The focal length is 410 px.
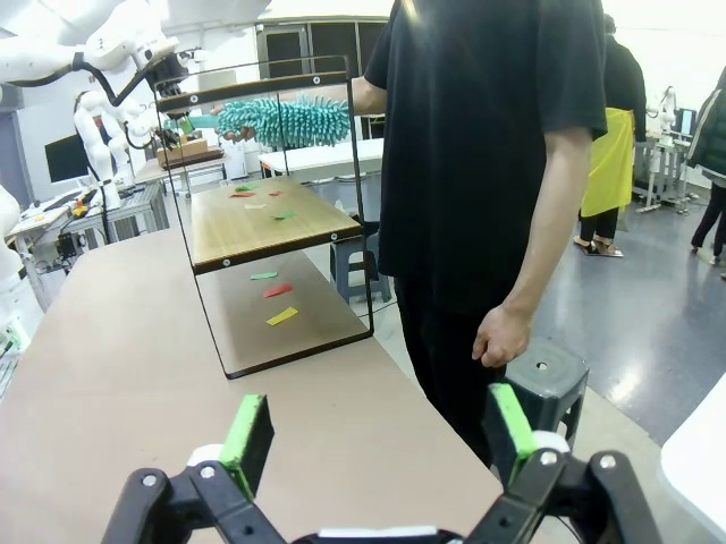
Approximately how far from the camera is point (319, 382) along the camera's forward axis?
0.485m

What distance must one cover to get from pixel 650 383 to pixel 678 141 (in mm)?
3530

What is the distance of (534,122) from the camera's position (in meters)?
0.482

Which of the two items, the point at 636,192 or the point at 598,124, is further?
the point at 636,192

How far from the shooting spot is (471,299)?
636 mm

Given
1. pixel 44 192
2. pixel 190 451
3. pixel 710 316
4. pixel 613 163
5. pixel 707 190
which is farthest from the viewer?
pixel 44 192

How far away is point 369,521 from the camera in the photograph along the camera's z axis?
0.309 metres

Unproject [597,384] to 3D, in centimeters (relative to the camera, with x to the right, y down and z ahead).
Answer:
(108.7, 46.9, 164.1)

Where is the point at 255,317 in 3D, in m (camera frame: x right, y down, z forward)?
(-0.171, 0.055, 0.635)

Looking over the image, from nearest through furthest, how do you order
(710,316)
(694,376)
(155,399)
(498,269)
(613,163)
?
(155,399), (498,269), (694,376), (710,316), (613,163)

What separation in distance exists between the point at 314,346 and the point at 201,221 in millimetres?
257

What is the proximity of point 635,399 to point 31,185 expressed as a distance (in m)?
7.955

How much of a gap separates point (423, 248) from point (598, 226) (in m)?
2.832

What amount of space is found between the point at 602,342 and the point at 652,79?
5092mm

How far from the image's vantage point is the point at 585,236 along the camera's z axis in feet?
9.691

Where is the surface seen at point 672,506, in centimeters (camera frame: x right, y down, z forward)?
(96.4, 69.4, 86.5)

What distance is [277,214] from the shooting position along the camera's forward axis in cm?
56.7

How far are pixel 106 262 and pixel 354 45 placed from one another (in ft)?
24.896

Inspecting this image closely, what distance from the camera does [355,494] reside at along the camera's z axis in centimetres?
33.7

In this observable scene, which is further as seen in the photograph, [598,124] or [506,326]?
[506,326]

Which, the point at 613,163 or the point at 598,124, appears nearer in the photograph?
the point at 598,124

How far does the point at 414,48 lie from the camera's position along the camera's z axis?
0.565m

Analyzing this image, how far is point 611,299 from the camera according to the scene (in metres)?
2.290
